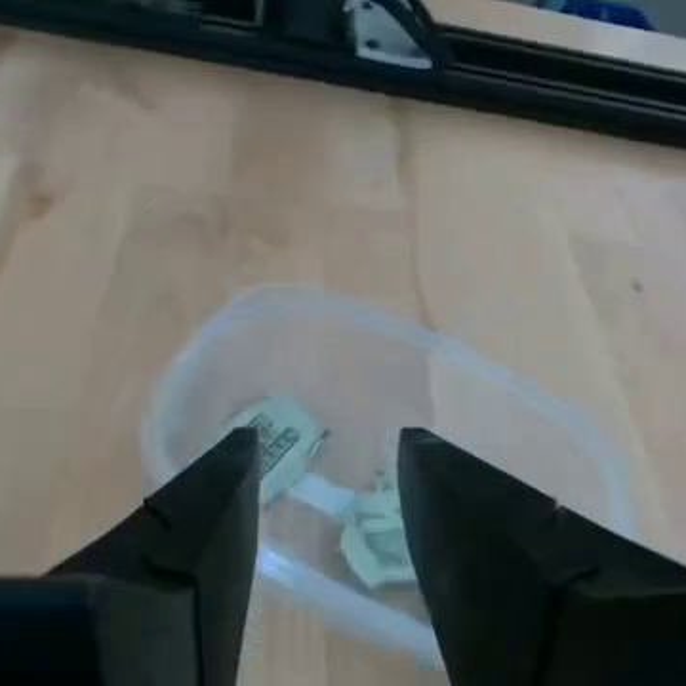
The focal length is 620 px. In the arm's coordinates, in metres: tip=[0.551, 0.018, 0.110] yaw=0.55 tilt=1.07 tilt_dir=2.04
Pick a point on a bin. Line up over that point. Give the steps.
Bin: at (513, 448)
Spot straight below the gripper: (243, 631)
Gap right in the image: about 0.108 m
Gap up in the image: about 0.075 m
Image right, in the arm's axes = (cos(yaw), sin(yaw)) = (cos(0.55), sin(0.55)) = (0.853, 0.523)
Image up, in the arm's axes = (-sin(yaw), cos(yaw)) = (-0.523, 0.853)
Move = gap right * image right + gap up * image up = 0.108 * (0.853, 0.523) + 0.075 * (-0.523, 0.853) = (0.053, 0.120) m
Target = tip + move = (0.551, 0.018) + (0.053, 0.120) = (0.604, 0.138) m
Distance to move = sqrt(0.053^2 + 0.120^2) = 0.131 m
Lined up before moving (within 0.02 m)? 0.131 >= 0.02, so no
